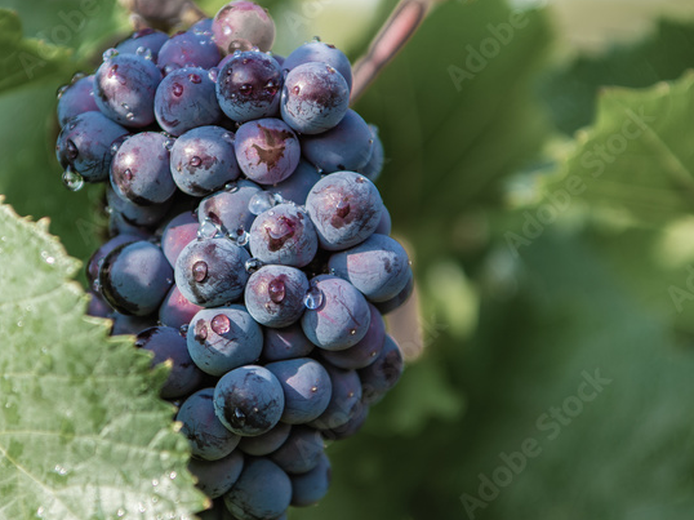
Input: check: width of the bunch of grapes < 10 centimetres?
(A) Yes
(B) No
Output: (A) Yes
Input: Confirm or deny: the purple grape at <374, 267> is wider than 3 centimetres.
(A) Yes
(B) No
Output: (B) No
